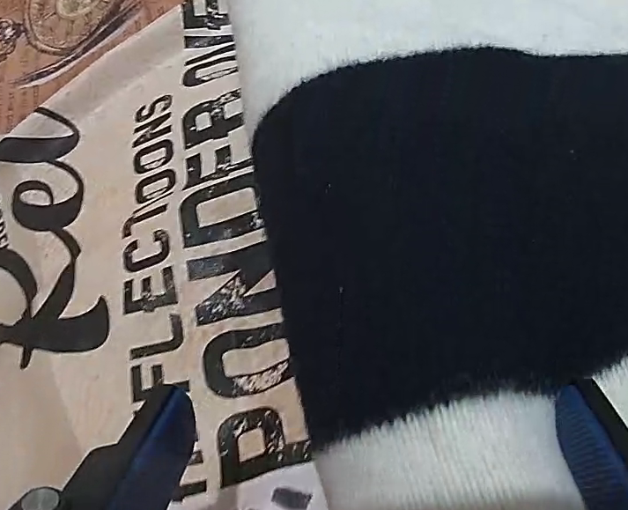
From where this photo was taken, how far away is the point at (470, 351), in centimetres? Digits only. 11.7
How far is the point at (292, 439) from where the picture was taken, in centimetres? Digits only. 17.2
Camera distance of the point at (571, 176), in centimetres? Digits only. 13.5
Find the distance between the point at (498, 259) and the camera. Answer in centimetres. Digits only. 12.6
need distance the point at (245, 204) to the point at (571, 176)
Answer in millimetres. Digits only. 133
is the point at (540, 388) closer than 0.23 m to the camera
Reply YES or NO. YES
